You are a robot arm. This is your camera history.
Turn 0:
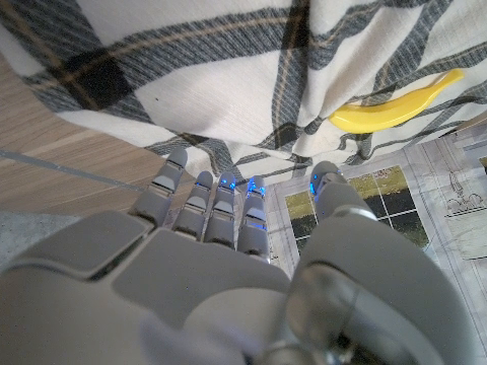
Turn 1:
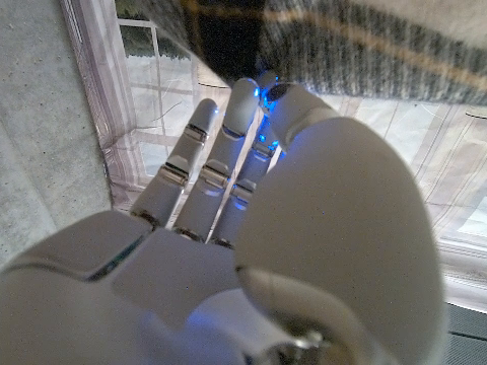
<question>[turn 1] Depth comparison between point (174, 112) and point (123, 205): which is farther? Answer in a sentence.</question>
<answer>I think point (123, 205).</answer>
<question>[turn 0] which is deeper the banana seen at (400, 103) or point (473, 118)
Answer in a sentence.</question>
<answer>It would be point (473, 118).</answer>
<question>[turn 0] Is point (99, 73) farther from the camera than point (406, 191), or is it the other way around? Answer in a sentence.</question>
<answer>Point (406, 191) is further away.</answer>
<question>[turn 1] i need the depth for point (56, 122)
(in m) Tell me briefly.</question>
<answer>Roughly 0.586m.</answer>
